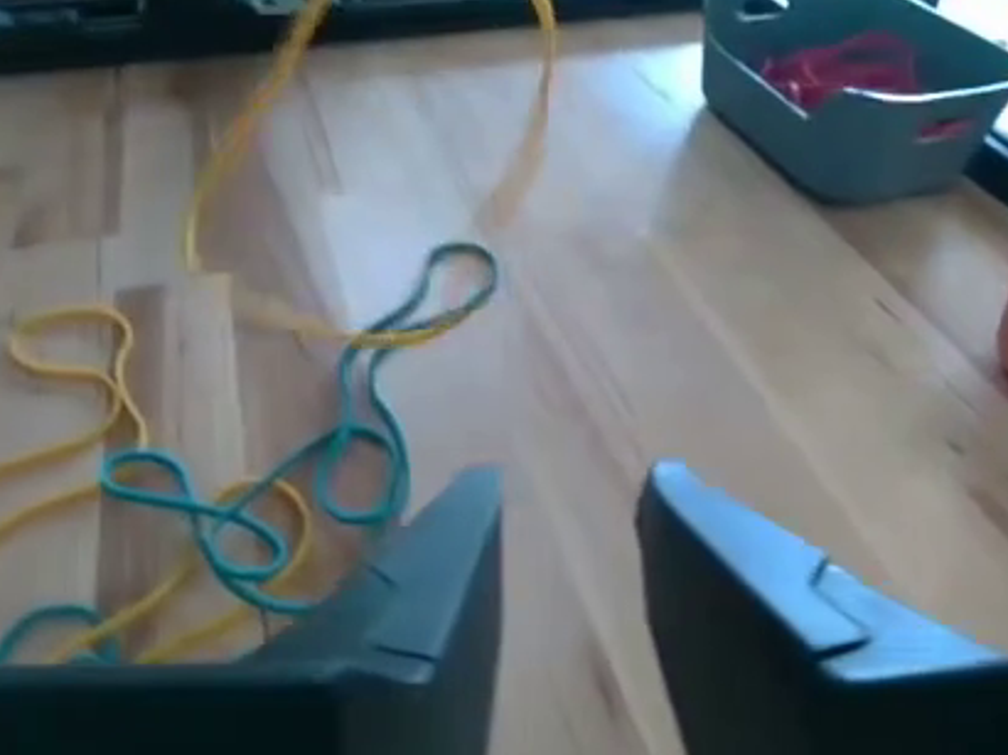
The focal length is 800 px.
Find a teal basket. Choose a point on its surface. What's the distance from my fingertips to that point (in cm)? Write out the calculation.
Where the fingertips would meet: pixel (582, 495), depth ~ 10.9 cm
Teal basket: pixel (864, 151), depth ~ 35.2 cm
Ahead = object depth - fingertip depth = 35.2 - 10.9 = 24.3 cm
Right of the fingertips ~ 14.8 cm
Down from the fingertips ~ -11.1 cm
Straight-line distance = sqrt(ahead**2 + right**2 + down**2) = sqrt(24.3**2 + 14.8**2 + (-11.1)**2) = 30.5 cm
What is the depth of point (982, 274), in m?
0.343
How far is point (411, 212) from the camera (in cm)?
36.4
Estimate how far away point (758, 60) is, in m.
0.450
